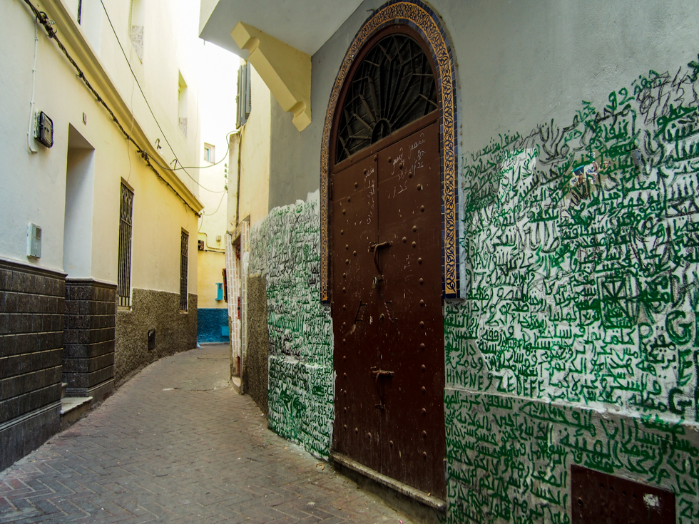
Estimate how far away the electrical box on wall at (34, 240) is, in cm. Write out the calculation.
Opposite edges: (35, 224), (33, 257)
Actual span: about 34.8 cm
Span in pixels = sqrt((35 - 33)^2 + (257 - 224)^2) = 33 px
Focal length: about 490 px
Distance from the camera = focal length * actual span / span in pixels = 490 * 34.8 / 33 = 516.7 cm
